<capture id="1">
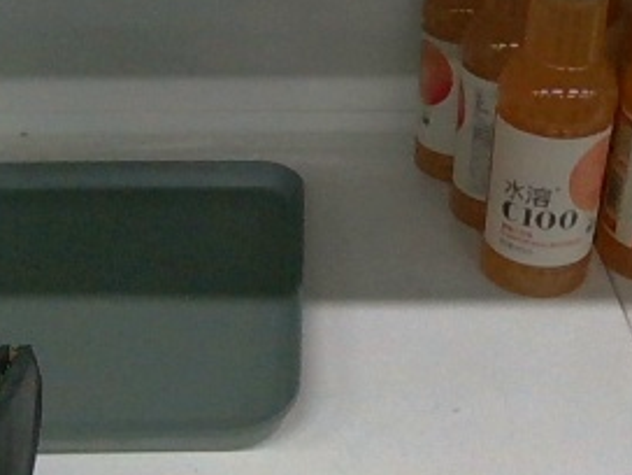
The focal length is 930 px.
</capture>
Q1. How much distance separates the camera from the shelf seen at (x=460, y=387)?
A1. I'd estimate 47.3 cm.

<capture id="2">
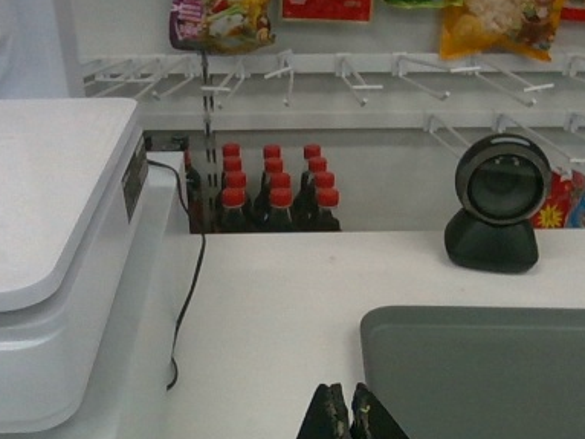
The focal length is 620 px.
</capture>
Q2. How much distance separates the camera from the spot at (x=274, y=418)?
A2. I'd estimate 44.2 cm.

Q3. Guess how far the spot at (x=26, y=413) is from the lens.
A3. It's 25.6 cm away.

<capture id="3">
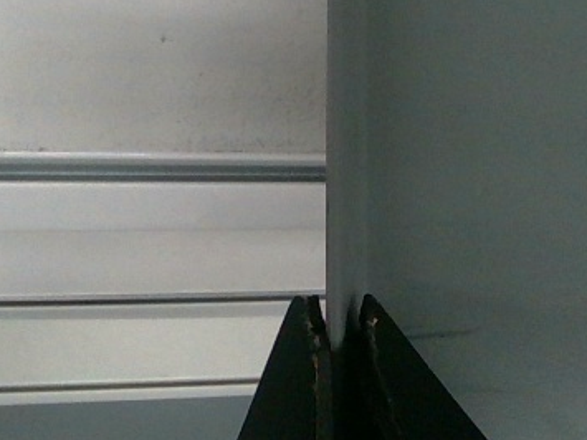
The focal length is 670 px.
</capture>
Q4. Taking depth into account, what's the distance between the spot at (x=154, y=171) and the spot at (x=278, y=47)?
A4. Approximately 6.2 cm.

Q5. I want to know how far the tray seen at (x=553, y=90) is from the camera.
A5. Depth: 11.6 cm.

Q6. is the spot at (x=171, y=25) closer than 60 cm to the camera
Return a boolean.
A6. true

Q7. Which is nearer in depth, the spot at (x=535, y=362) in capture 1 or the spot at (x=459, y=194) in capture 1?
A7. The closer one is the spot at (x=535, y=362) in capture 1.

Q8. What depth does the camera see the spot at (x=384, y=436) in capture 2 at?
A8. 8.3 cm, roughly.

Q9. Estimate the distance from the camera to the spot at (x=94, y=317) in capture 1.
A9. About 51.2 cm from the camera.

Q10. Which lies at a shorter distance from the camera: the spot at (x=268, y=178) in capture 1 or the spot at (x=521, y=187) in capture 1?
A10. The spot at (x=521, y=187) in capture 1 is closer to the camera.

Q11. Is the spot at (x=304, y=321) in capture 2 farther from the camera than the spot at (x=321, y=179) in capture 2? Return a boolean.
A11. false

